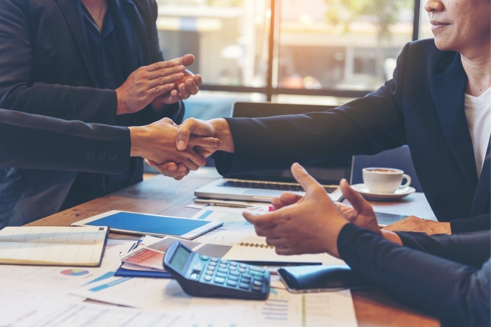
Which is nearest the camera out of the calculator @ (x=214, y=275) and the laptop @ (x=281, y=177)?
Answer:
The calculator is nearer the lens.
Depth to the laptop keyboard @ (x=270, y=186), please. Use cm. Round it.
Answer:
It's 169 cm away.
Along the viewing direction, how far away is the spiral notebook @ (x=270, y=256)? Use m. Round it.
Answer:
I'd say 1.19 m.
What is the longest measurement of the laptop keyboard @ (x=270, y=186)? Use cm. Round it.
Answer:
Estimated 26 cm.
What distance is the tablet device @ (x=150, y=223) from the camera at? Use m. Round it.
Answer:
1.34 m from the camera.
